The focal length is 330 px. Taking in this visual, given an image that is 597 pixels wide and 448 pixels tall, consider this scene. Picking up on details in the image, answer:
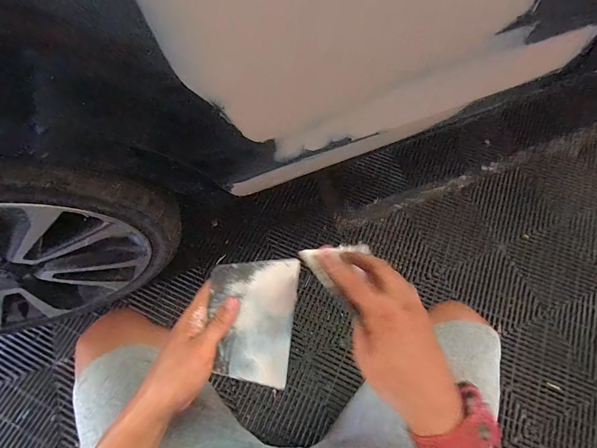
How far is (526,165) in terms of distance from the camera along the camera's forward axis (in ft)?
3.37

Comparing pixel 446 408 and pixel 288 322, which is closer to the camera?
pixel 446 408

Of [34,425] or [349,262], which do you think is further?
[34,425]

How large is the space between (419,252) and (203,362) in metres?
0.75

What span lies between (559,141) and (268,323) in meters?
1.19

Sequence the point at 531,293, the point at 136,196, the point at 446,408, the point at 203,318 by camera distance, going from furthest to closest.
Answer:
1. the point at 531,293
2. the point at 136,196
3. the point at 203,318
4. the point at 446,408

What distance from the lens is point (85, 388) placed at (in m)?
0.49

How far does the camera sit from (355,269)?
335mm

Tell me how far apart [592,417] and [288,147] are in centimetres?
92.7

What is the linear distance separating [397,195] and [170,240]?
2.163 feet

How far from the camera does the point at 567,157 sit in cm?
103.7

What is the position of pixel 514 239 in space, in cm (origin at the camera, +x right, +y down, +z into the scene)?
(61.5, 4.4, 93.3)

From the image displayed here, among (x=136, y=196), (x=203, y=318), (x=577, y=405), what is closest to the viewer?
(x=203, y=318)

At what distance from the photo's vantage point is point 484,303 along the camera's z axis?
2.878ft

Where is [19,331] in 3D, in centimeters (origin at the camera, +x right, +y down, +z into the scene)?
(-67.1, 25.9, 78.7)

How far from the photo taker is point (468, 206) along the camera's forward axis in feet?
3.22

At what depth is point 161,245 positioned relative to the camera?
2.268ft

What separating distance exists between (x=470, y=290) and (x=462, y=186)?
1.042 ft

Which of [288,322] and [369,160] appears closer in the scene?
[288,322]

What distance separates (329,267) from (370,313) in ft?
0.20

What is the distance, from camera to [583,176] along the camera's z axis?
1015mm

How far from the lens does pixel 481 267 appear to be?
0.91 meters

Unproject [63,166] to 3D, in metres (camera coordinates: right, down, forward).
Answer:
(-0.321, -0.079, 0.447)
